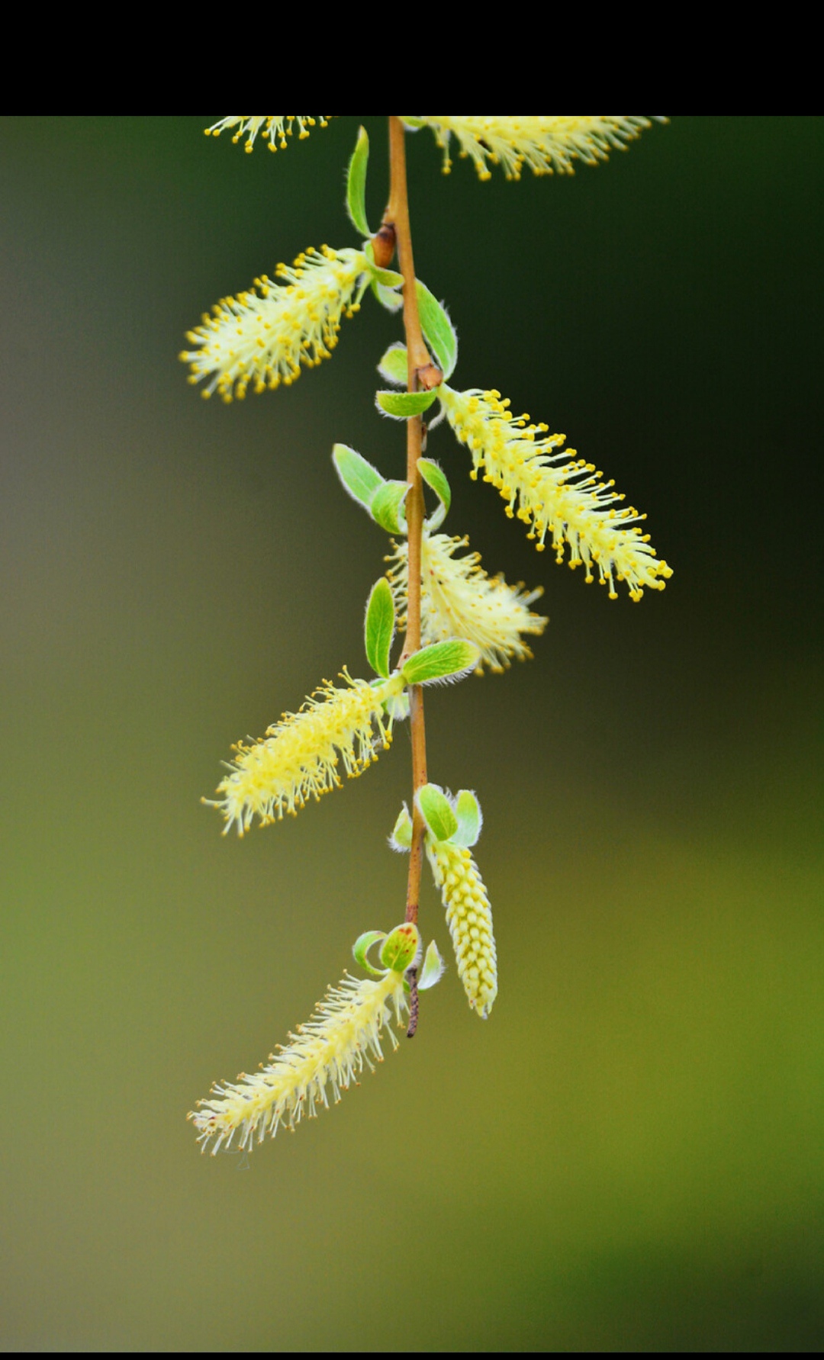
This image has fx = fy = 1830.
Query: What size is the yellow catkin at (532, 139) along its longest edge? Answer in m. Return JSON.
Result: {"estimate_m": 0.034}
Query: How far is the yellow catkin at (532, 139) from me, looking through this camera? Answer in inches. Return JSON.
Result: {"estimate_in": 9.8}
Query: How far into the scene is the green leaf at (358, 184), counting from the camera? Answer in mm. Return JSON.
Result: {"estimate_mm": 244}
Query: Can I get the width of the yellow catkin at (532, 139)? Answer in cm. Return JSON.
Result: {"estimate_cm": 0.7}
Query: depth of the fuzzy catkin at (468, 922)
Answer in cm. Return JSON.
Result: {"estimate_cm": 22.6}
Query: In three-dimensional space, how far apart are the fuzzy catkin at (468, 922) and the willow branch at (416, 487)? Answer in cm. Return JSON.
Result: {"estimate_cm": 5.6}
